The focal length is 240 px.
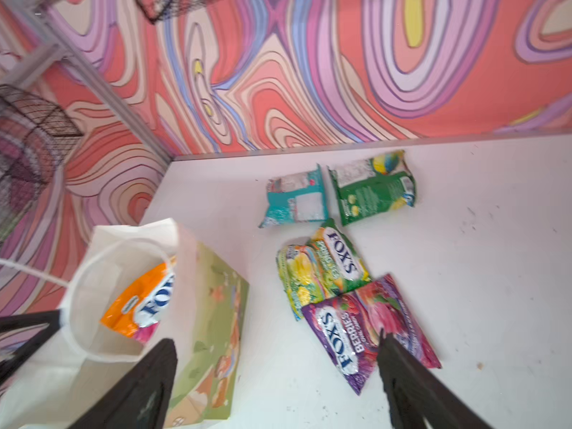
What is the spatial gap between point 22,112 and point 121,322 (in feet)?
1.76

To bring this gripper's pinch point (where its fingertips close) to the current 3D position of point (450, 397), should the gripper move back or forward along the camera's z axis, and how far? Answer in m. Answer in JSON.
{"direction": "back", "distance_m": 0.028}

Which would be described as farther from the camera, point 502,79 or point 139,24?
point 139,24

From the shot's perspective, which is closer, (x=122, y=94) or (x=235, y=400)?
(x=235, y=400)

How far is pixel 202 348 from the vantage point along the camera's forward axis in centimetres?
29.4

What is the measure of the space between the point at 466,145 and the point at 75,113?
3.036 ft

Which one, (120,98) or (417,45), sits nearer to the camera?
(417,45)

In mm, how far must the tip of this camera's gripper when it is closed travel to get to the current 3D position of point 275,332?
371

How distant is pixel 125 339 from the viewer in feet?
1.01

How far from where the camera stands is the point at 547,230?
390 mm

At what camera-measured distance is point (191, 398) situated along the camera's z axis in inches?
11.65

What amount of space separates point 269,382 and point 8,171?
659mm

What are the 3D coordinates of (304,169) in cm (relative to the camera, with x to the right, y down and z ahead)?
(4.3, -10.4, 60.7)

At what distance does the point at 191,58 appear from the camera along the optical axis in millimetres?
540

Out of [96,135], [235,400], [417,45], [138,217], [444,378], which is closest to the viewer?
[444,378]

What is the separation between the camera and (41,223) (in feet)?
1.78

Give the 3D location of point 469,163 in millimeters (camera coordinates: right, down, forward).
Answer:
(355, -92, 484)

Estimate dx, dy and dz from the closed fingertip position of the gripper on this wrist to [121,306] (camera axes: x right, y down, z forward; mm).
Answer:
(-201, 56, 193)

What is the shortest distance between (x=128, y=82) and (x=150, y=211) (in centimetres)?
33.6

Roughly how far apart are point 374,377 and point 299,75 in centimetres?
54.1

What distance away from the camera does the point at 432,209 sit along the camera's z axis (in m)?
0.46

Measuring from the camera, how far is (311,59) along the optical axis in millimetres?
488

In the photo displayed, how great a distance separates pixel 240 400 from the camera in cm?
39.7

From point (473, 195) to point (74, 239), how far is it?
0.92m

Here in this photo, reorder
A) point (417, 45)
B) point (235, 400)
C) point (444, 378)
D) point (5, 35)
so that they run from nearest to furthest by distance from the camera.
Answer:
point (444, 378) < point (235, 400) < point (417, 45) < point (5, 35)

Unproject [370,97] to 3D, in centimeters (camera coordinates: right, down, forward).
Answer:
(18.0, -23.5, 52.5)

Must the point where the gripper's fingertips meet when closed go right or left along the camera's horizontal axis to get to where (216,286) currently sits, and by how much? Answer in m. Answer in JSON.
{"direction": "left", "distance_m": 0.094}
